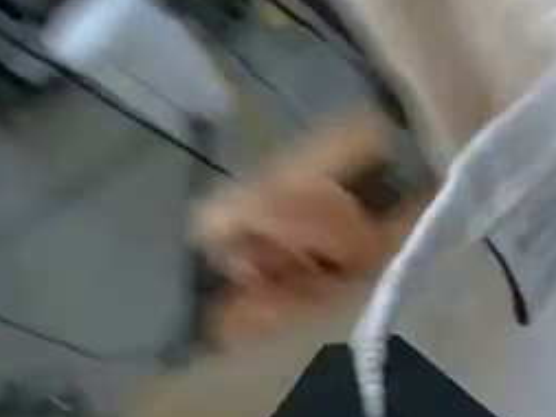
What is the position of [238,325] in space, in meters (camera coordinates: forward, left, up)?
(0.731, 0.041, -0.122)

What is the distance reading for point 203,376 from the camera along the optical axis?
53.7 cm

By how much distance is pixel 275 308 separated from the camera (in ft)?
2.321

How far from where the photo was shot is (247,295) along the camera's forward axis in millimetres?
743

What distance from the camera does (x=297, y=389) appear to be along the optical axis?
85 mm

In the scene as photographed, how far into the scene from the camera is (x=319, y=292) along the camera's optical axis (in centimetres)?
70.9

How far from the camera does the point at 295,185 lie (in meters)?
0.797

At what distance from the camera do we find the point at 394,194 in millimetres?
759

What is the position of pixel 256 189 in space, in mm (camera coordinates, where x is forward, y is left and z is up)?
(852, 26, 21)

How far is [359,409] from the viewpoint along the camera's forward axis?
0.080 meters
